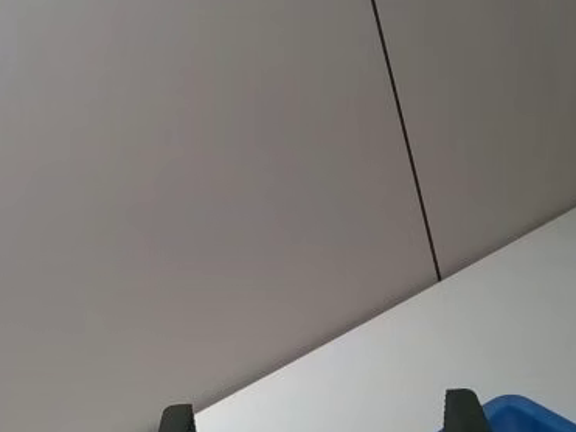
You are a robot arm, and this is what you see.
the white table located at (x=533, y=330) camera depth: 52.1 centimetres.
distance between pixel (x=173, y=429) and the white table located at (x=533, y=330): 43.3 centimetres.
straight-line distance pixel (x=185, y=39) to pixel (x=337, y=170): 18.3 centimetres.
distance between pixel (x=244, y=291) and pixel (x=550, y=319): 26.8 centimetres.
